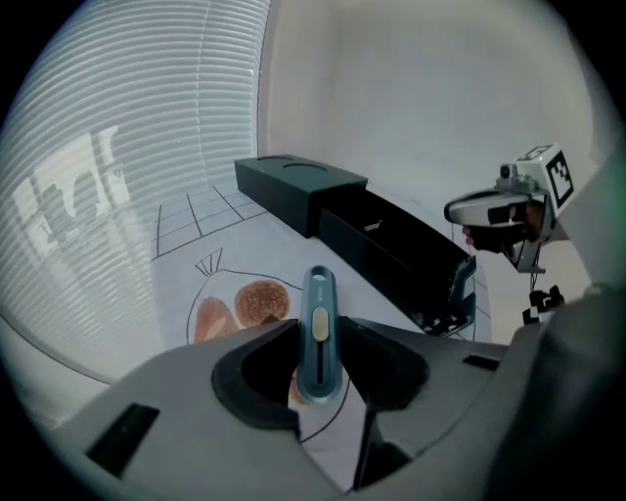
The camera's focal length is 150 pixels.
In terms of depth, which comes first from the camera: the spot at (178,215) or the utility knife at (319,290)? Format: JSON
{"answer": "utility knife at (319,290)"}
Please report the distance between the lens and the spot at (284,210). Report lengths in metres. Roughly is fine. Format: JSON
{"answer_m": 0.21}
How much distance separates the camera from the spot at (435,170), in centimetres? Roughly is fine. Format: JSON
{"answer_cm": 32}
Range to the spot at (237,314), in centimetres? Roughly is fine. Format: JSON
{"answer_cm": 11}
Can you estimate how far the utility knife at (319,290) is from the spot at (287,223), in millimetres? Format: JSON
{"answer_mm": 130}
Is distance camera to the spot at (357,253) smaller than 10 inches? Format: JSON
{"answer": true}
